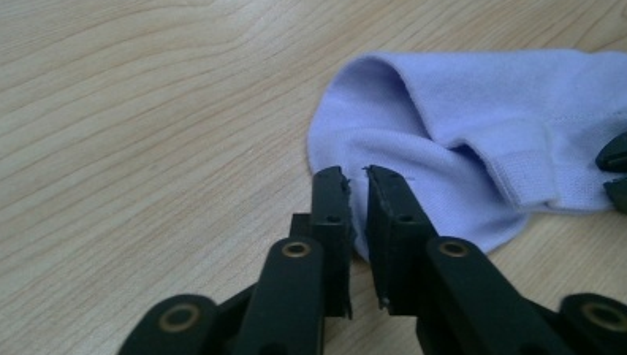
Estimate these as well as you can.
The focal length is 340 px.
Can you estimate how far the spot at pixel (463, 37) is from the pale lilac knitted sock at (491, 137)?
A) 3 inches
B) 5 inches
-> A)
the depth at the pale lilac knitted sock at (491, 137)?
A) 6 inches
B) 9 inches
C) 4 inches
-> C)
What's the distance from my viewpoint to the spot at pixel (130, 240)?
A) 2 inches
B) 4 inches
C) 1 inch
-> B)
What depth does the camera see the spot at pixel (83, 130) at?
A) 7 inches
B) 5 inches
-> B)
The spot at pixel (463, 37) nearer to the lens than the spot at pixel (16, 205)?
A) No
B) Yes
-> A)
What's the distance from my viewpoint to the spot at pixel (406, 46)?
A) 6 inches
B) 22 inches
C) 3 inches
D) 11 inches
-> A)
What distance is the spot at pixel (182, 110) from the camera at?
A) 5 inches
B) 8 inches
-> A)
